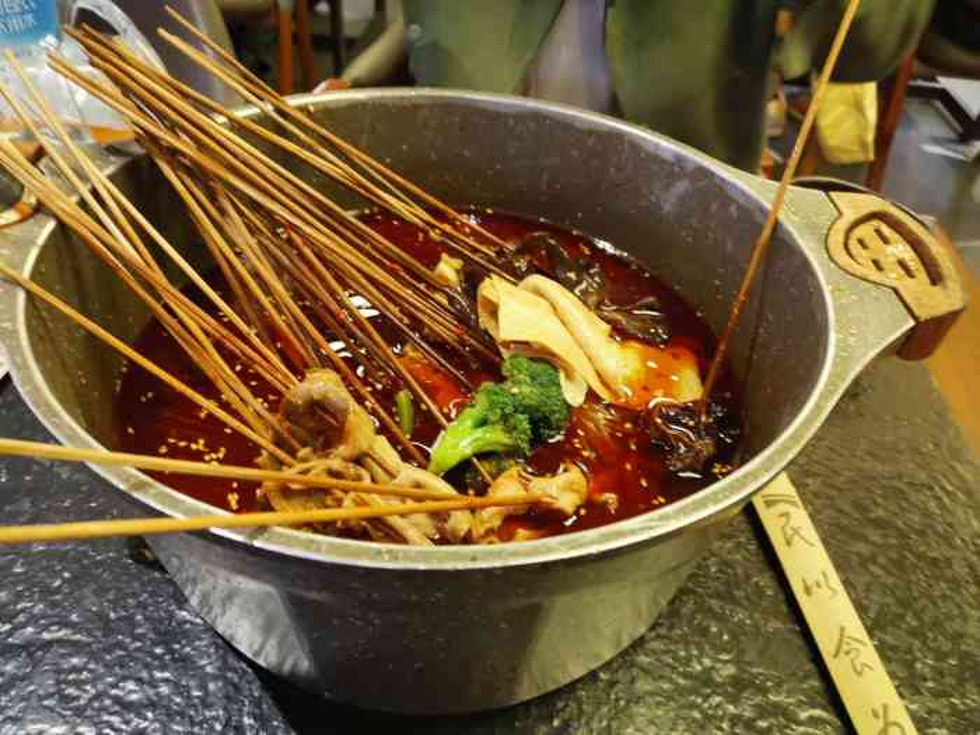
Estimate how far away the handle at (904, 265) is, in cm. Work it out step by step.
Opposite edges: (828, 192), (938, 345)
True size ~ 7.9 cm
Size in pixels = sqrt((938 - 828)**2 + (345 - 192)**2) = 188 px
Focal length ~ 740 px
Distance from the camera = focal length * true size / size in pixels = 740 * 7.9 / 188 = 31.1 cm
